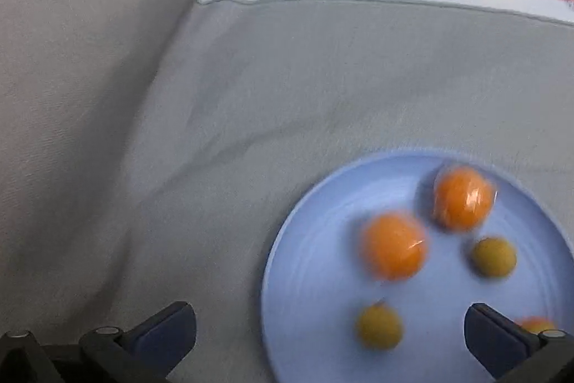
teleop here, will the orange located at column 395, row 248 fit between the pads at 5 centimetres open?
(A) No
(B) Yes
(B)

Give me the range from the camera to the blue plate.
(A) 47.3 centimetres
(B) 23.6 centimetres
(B)

How far would I have to move to get from the blue plate located at column 318, row 285 to the orange located at column 395, row 248 in a straight line?
(A) 4.9 centimetres
(B) 2.0 centimetres
(C) 3.1 centimetres
(A)

